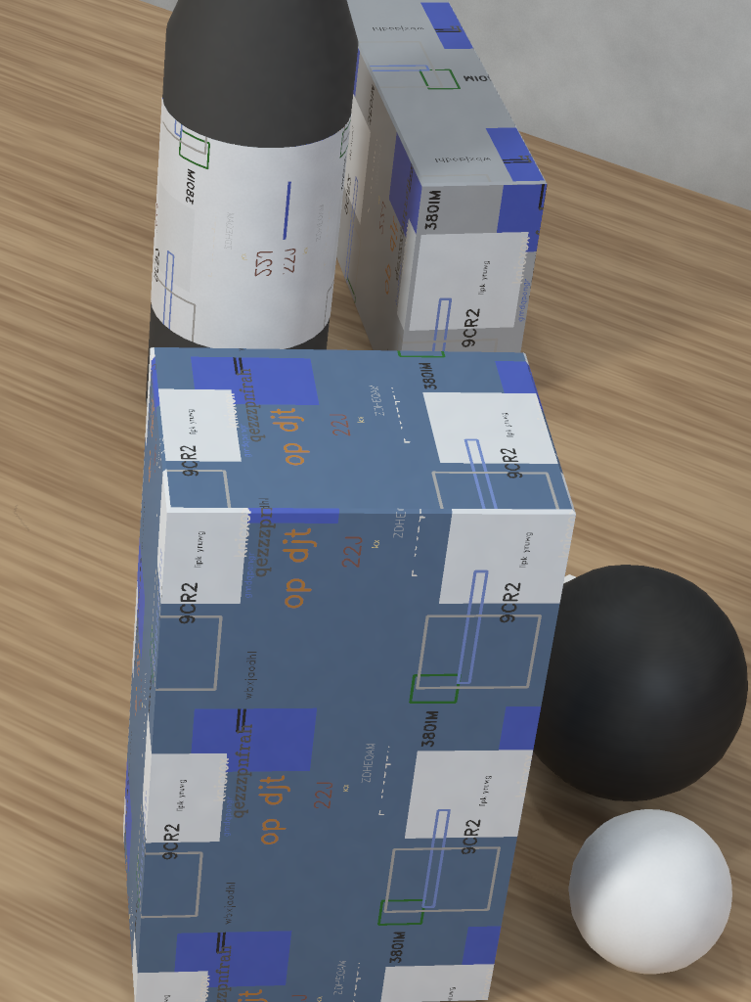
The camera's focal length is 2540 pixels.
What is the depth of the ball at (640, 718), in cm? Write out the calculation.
True size ≈ 6.5 cm
Opposite edges: (626, 800), (667, 571)
Size in pixels = √((667 - 626)² + (800 - 571)²) = 233 px
Distance from the camera = focal length × true size / size in pixels = 2540 × 6.5 / 233 = 70.9 cm
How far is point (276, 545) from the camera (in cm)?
56.3
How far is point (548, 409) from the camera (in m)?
0.889
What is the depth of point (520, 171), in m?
0.843
